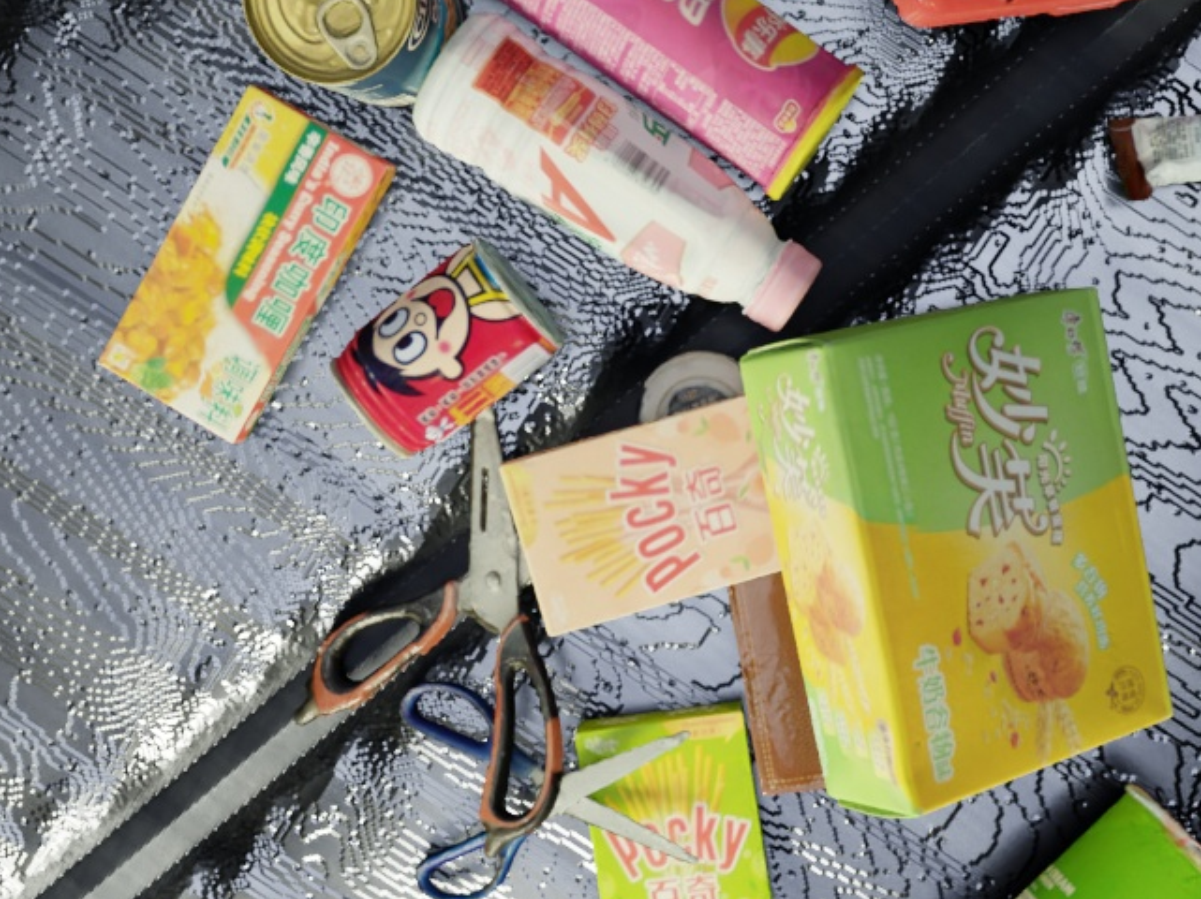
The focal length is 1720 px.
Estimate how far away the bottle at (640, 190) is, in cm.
80.0
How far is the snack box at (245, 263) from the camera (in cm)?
83.3
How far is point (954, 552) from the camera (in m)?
0.737
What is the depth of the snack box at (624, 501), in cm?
79.7
